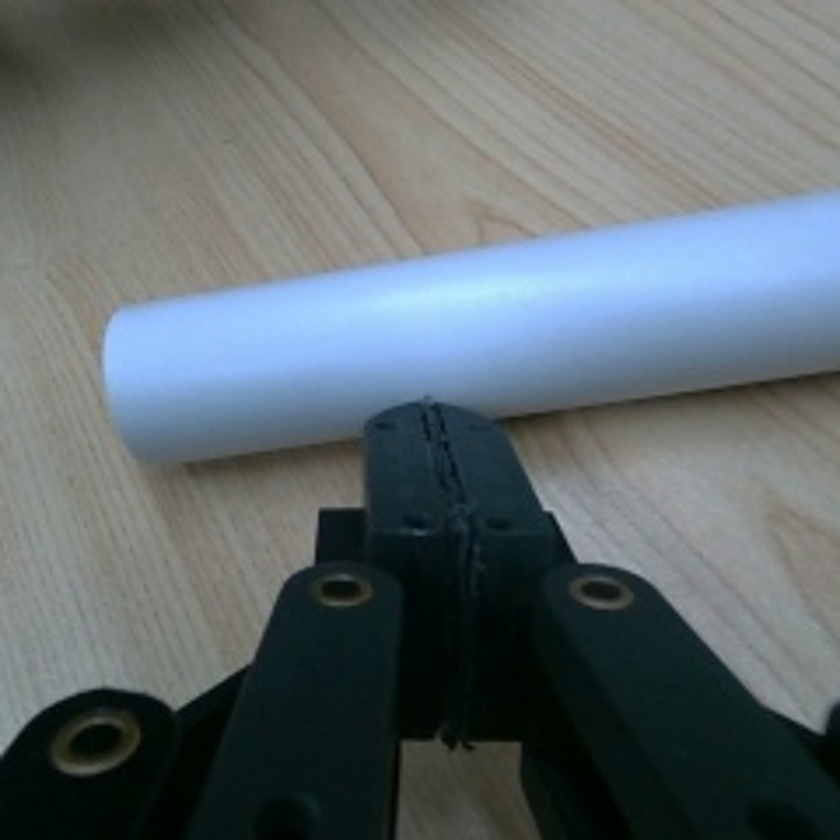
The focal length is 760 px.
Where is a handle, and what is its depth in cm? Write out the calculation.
Position in the image: (603, 316)
Opposite edges: (597, 233), (624, 399)
Apparent span = √((624 − 597)² + (399 − 233)²) = 168 px
Physical span ≈ 2.4 cm
Distance = focal length × physical span ÷ apparent span = 760 × 2.4 ÷ 168 = 10.9 cm
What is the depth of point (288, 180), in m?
0.155
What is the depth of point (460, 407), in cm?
9.6
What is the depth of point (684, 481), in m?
0.108
